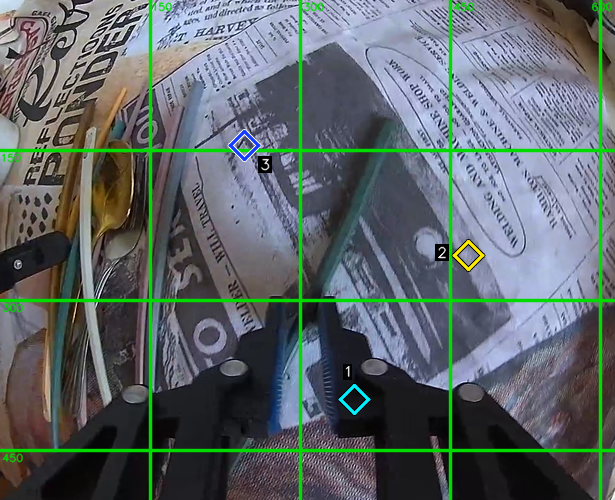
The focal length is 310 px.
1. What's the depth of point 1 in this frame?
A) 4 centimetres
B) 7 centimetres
B) 7 centimetres
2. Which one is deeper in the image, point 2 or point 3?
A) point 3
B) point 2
A) point 3
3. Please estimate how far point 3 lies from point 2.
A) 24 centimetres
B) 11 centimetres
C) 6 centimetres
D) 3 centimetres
B) 11 centimetres
